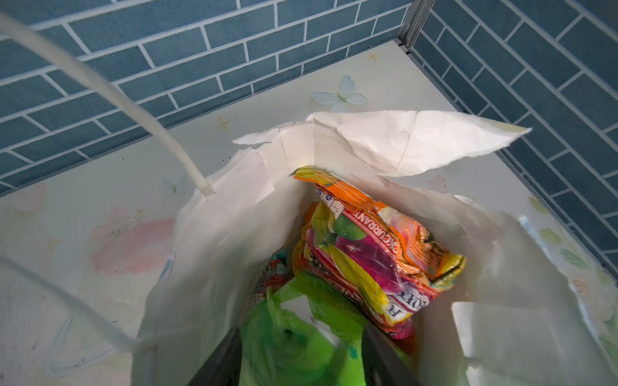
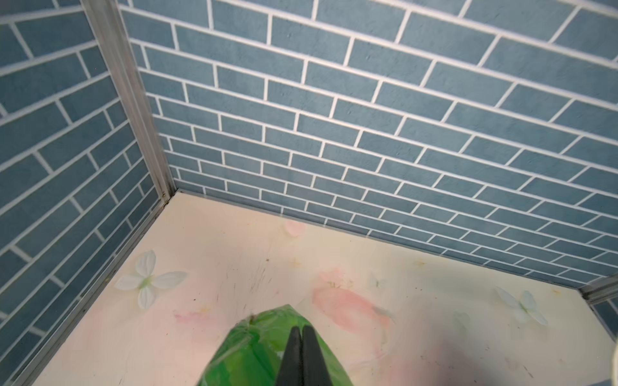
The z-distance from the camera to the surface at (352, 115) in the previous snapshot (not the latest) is 5 inches.
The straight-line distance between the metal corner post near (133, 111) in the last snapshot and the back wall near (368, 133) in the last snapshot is 18 inches.
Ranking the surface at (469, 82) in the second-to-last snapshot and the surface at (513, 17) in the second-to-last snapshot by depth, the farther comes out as the surface at (469, 82) in the second-to-last snapshot.
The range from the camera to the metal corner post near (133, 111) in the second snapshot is 16 inches.
